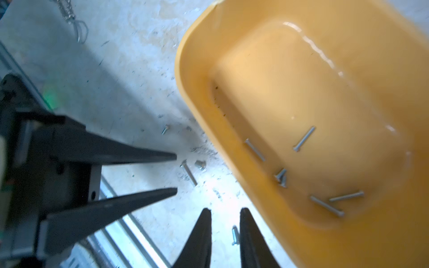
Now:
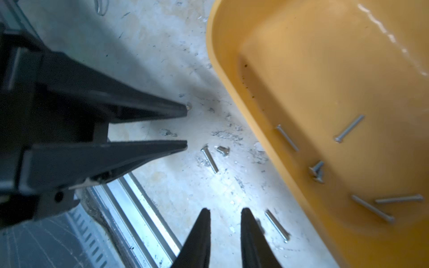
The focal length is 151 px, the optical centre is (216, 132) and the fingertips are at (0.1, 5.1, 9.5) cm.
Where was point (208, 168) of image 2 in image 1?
[188, 183]
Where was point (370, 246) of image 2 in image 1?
[325, 239]
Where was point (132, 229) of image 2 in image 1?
[117, 249]
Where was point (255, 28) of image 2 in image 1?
[222, 55]
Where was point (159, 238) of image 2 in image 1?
[144, 254]
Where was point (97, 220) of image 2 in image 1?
[81, 244]
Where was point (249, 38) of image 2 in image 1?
[217, 64]
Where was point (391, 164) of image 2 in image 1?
[339, 167]
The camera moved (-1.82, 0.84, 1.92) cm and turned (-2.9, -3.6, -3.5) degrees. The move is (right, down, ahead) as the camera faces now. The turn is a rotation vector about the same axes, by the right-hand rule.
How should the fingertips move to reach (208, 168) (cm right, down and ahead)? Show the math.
Same point in image 1: (188, 183)
Lens distortion: small
Corrected for the turn = (188, 183) rotated by (2.9, 3.6, 3.5) degrees = (195, 173)
Disparity in x = 195 - 208 = -13 px
Pixels from centre = 195 - 216 = -21 px
Depth = (focal length × move right - pixels from centre × move ahead) / disparity = (151 × (-1.82) - (-21) × 1.92) / (-13) = (-274.82 - (-40.32)) / (-13) = -234.5 / (-13) = 18.0 cm
Right of the camera ≈ -0.9 cm
Down from the camera ≈ 4.1 cm
Offset = (right, down, depth) - fingertips = (-0.9, 4.1, 18.0) - (0.1, 5.1, 9.5) = (-1.0, -1.0, 8.5) cm
Between the fingers? no
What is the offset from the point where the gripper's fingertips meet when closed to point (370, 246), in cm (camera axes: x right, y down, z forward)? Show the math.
Same point in image 1: (325, 239)
Lens distortion: small
Corrected for the turn = (325, 239) rotated by (2.9, 3.6, 3.5) degrees = (329, 239)
Disparity in x = 329 - 370 = -41 px
Pixels from centre = 329 - 216 = 113 px
Depth = (focal length × move right - pixels from centre × move ahead) / disparity = (151 × (-1.82) - 113 × 1.92) / (-41) = (-274.82 - 216.96) / (-41) = -491.78 / (-41) = 12.0 cm
Right of the camera ≈ 12.3 cm
Down from the camera ≈ 8.5 cm
Offset = (right, down, depth) - fingertips = (12.3, 8.5, 12.0) - (0.1, 5.1, 9.5) = (12.2, 3.4, 2.5) cm
Between the fingers? no
